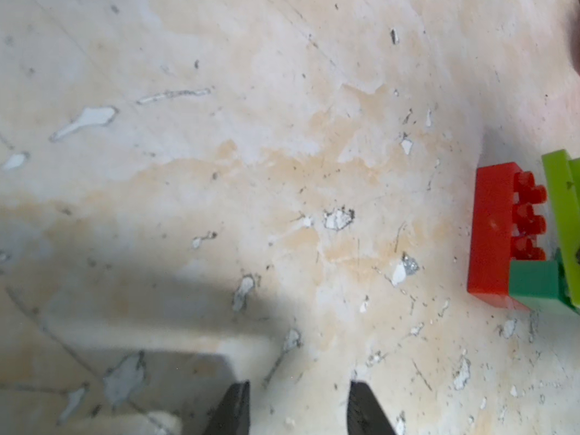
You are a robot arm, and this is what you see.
Left or right: where is the red lego brick relative to the jaws?
Options: right | left
right
Quick check: fingertips to the red lego brick, along the approach axis, how far?
Options: 86 mm | 41 mm
86 mm
